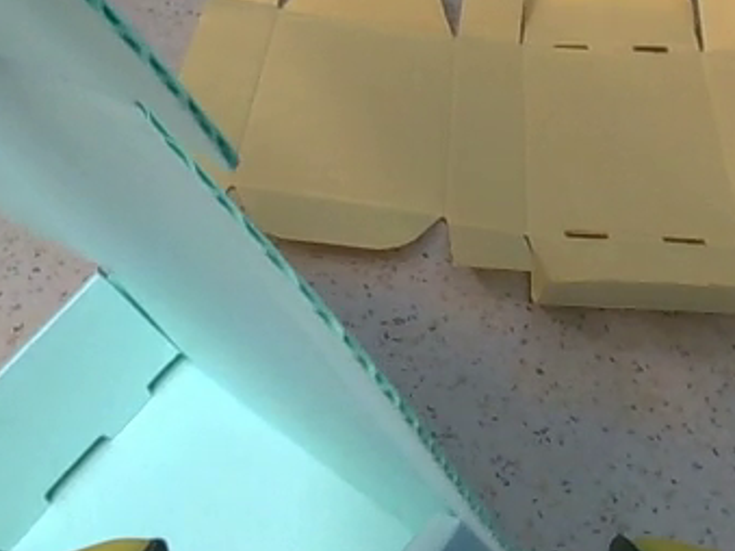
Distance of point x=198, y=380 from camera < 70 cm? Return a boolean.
True
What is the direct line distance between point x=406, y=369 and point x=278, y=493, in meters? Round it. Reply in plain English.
Measured point to point, point x=406, y=369 and point x=278, y=493 are 0.12 m apart.
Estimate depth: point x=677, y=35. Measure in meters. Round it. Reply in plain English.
From the lens, point x=677, y=35 is about 0.49 m away.
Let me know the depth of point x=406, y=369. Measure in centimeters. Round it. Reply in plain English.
The z-distance from the camera to point x=406, y=369 is 35 cm.
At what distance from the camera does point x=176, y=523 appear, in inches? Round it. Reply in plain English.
In camera coordinates, point x=176, y=523 has a depth of 10 in.
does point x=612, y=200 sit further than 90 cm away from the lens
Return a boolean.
False
